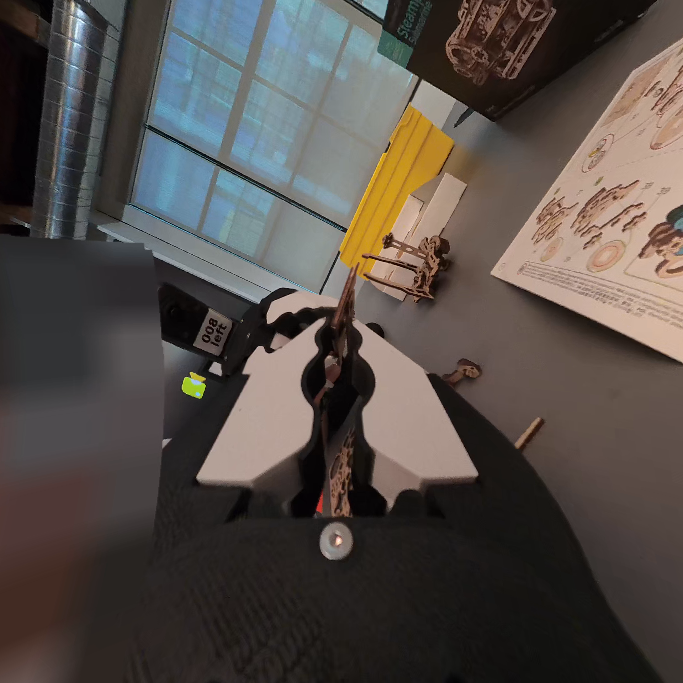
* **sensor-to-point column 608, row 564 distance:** 10 centimetres
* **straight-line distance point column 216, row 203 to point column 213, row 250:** 45 centimetres
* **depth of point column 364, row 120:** 259 centimetres
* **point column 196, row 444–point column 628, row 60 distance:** 33 centimetres
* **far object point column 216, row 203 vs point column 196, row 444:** point column 216, row 203
